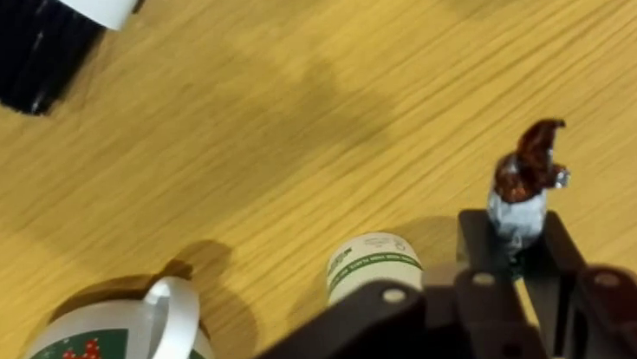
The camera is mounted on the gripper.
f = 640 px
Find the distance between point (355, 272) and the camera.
The z-distance from the camera to point (355, 272) is 39 centimetres.
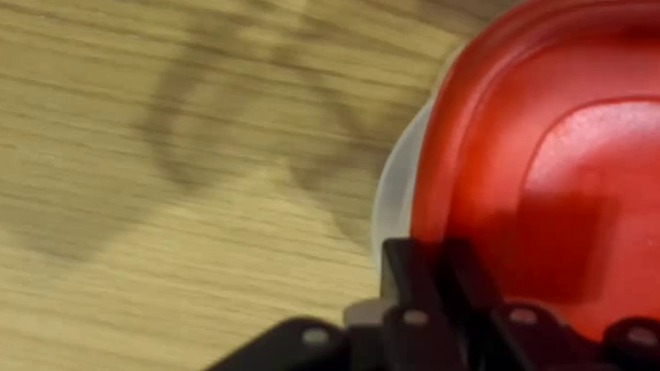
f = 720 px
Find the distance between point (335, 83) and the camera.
The z-distance from the camera to point (335, 83) is 28 centimetres.
